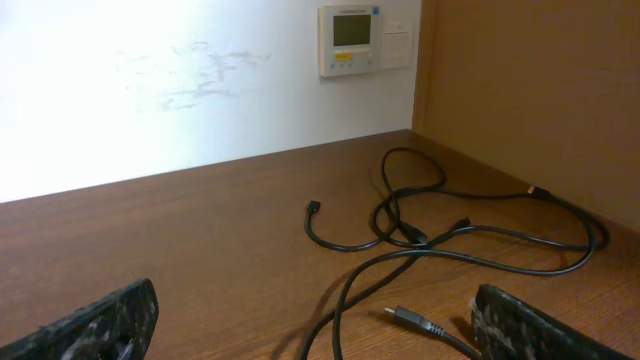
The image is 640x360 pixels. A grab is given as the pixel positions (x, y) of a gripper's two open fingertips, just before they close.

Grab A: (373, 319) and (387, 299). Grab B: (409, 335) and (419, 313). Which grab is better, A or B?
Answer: B

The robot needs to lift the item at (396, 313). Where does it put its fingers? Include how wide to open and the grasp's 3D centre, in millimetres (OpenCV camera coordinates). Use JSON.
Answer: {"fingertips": [[410, 337], [418, 310]], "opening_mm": 33, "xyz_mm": [90, 132, 295]}

